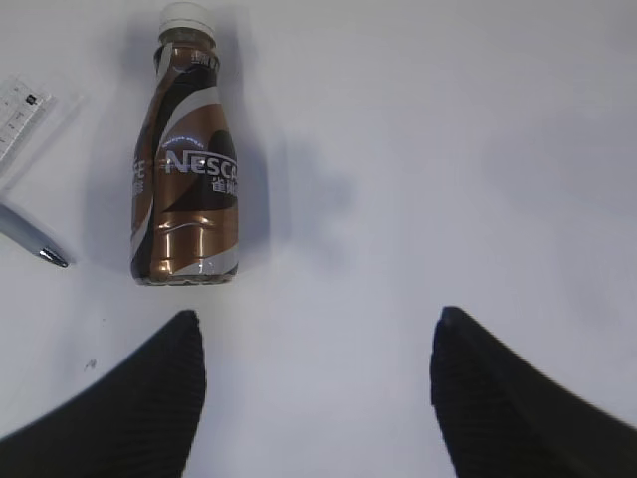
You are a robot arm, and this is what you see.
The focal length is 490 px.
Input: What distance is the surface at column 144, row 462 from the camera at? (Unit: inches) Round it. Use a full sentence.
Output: Seen from the camera, the surface at column 144, row 462 lies at a depth of 3 in.
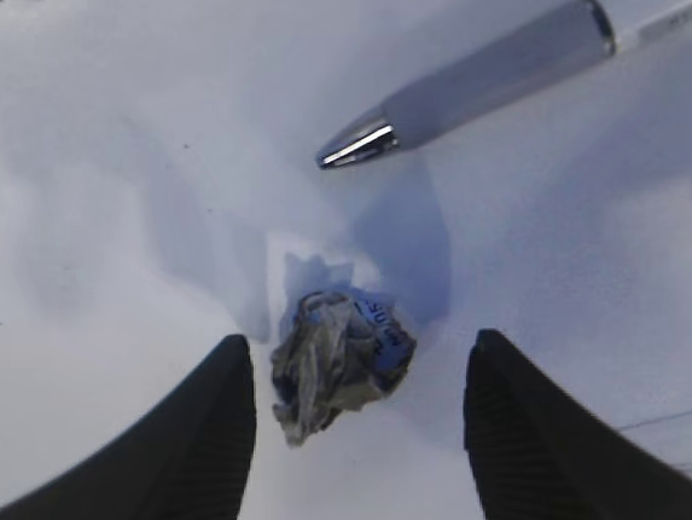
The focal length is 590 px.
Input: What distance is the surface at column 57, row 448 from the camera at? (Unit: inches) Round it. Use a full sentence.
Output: Seen from the camera, the surface at column 57, row 448 lies at a depth of 6 in.
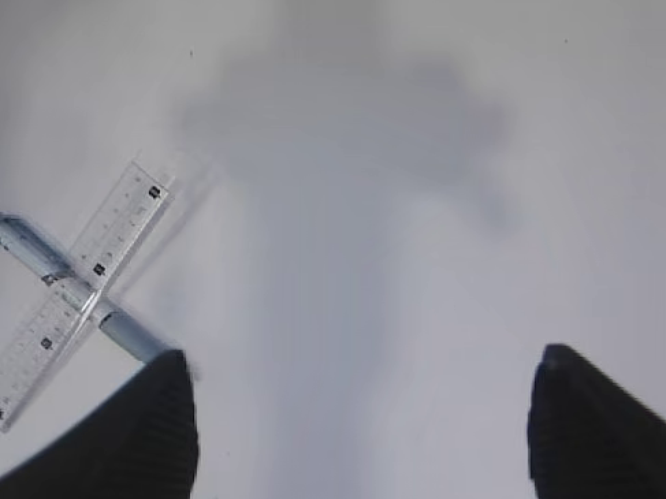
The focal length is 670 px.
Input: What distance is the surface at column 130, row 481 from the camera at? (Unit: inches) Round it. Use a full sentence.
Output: Seen from the camera, the surface at column 130, row 481 lies at a depth of 4 in.
